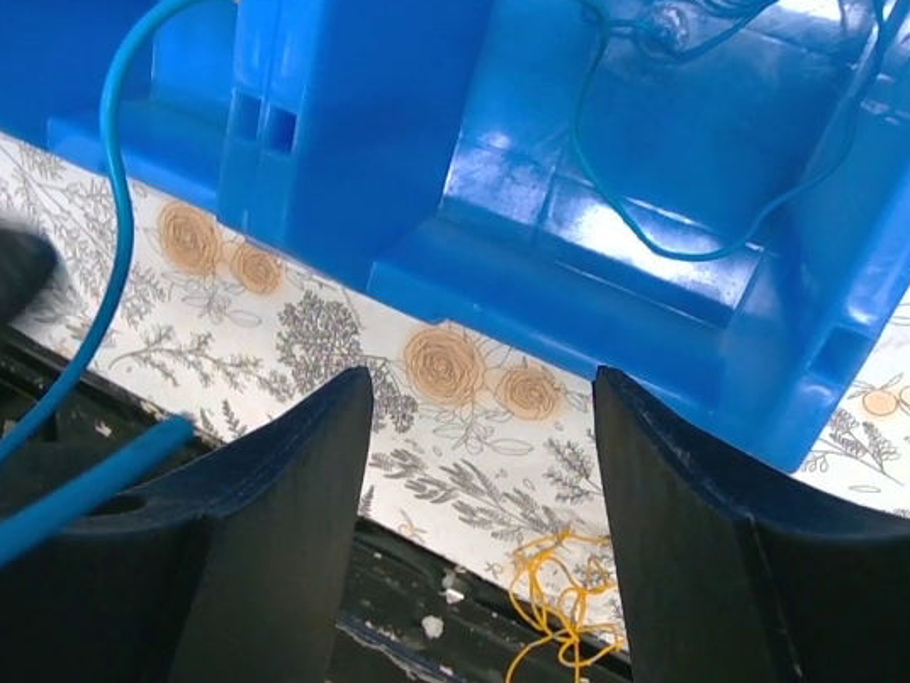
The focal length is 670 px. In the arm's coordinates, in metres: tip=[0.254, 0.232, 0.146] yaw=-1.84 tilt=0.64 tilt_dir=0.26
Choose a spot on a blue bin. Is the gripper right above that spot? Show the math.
Blue bin: at (372, 126)
Spot straight below the gripper: (600, 246)
Gap right in the picture: about -0.054 m
Gap up in the picture: about 0.049 m
Picture right, in the arm's axes = (cos(yaw), sin(yaw)) = (cos(-1.84), sin(-1.84)) = (-0.266, -0.964)
Picture up, in the arm's axes = (-sin(yaw), cos(yaw)) = (0.964, -0.266)
Move = gap right * picture right + gap up * picture up = -0.054 * (-0.266, -0.964) + 0.049 * (0.964, -0.266) = (0.062, 0.039) m
New position = tip + move = (0.254, 0.232) + (0.062, 0.039) = (0.316, 0.271) m
Length of the move = sqrt(0.062^2 + 0.039^2) = 0.073 m
Lined up (within 0.02 m)? 0.073 >= 0.02, so no
